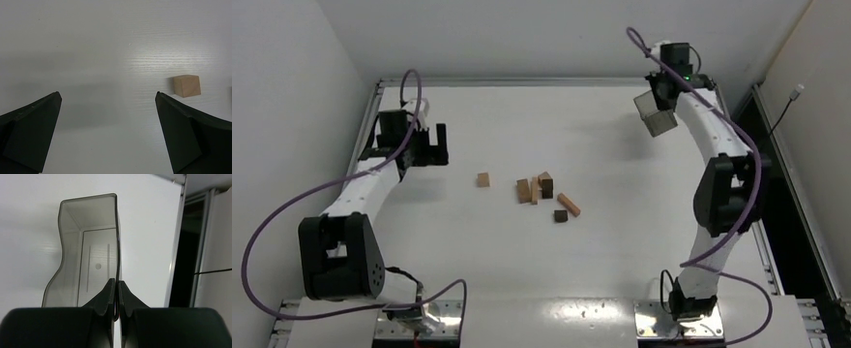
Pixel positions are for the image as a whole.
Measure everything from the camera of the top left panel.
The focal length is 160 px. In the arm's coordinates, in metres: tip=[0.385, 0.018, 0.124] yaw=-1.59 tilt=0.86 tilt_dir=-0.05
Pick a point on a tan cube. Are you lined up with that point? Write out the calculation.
Tan cube: pixel (186, 86)
Spot straight below the gripper: (107, 87)
Offset right in the image ≈ 0.120 m
Offset up in the image ≈ 0.002 m
Image right, in the arm's axes = (cos(yaw), sin(yaw)) = (cos(-1.59), sin(-1.59)) = (-0.019, -1.000)
Image up, in the arm's axes = (-sin(yaw), cos(yaw)) = (1.000, -0.019)
Move = offset right * image right + offset up * image up = 0.120 * (-0.019, -1.000) + 0.002 * (1.000, -0.019) = (0.000, -0.120) m
New position = tip + move = (0.385, 0.018) + (0.000, -0.120) = (0.385, -0.102) m
Distance to move = sqrt(0.000^2 + (-0.120)^2) = 0.120 m
Lined up (within 0.02 m)? 0.120 >= 0.02, so no
